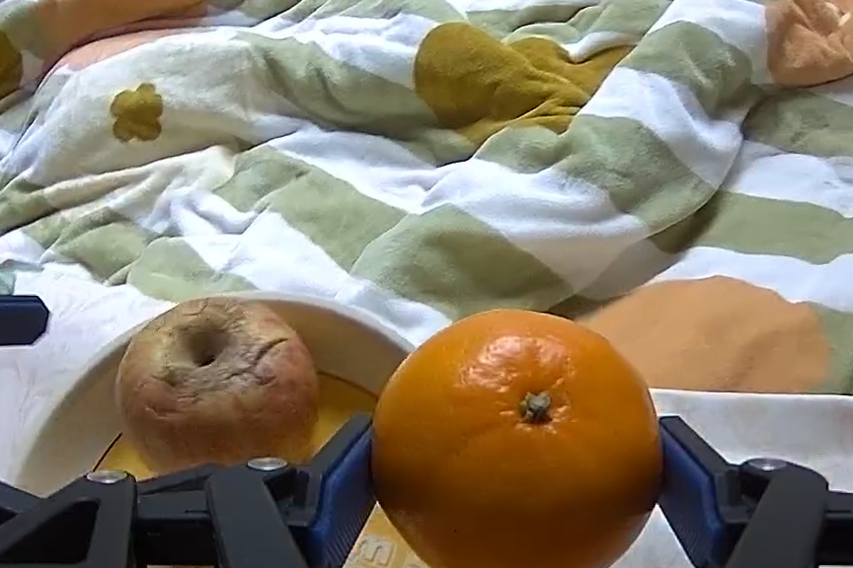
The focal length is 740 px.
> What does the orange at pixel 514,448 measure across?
0.049m, roughly.
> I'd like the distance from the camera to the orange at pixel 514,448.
Maybe 0.112m.
